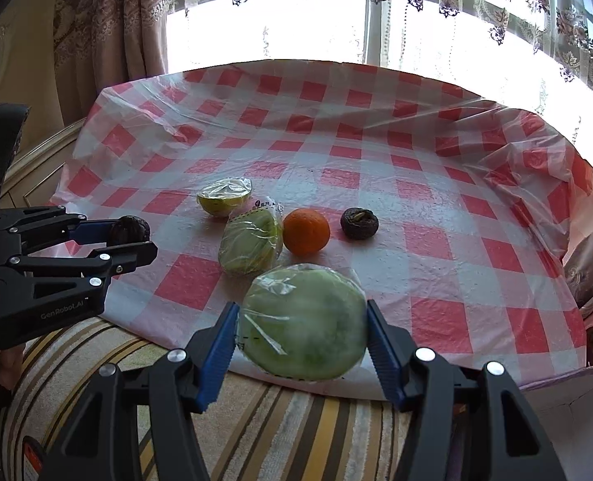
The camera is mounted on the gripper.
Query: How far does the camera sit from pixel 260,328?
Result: Approx. 106 mm.
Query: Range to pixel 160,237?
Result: Approx. 266 mm.
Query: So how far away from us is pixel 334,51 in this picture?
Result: Approx. 594 mm.
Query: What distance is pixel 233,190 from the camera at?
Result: Approx. 272 mm.
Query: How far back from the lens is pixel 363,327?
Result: Approx. 105 mm.
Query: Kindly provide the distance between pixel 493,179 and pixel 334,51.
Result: Approx. 564 mm.
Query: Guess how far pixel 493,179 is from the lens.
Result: Approx. 370 mm.
